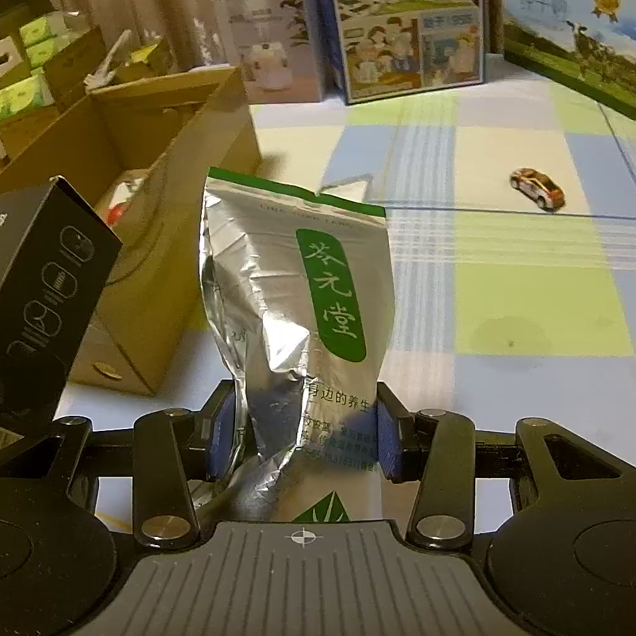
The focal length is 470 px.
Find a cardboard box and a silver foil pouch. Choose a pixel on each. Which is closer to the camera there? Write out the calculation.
Cardboard box: at (594, 25), depth: about 49.6 cm
Silver foil pouch: at (295, 266), depth: about 14.1 cm
Depths: 14.1 < 49.6
Answer: silver foil pouch
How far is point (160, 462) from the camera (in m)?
0.07
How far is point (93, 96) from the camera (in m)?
0.53
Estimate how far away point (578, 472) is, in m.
0.07
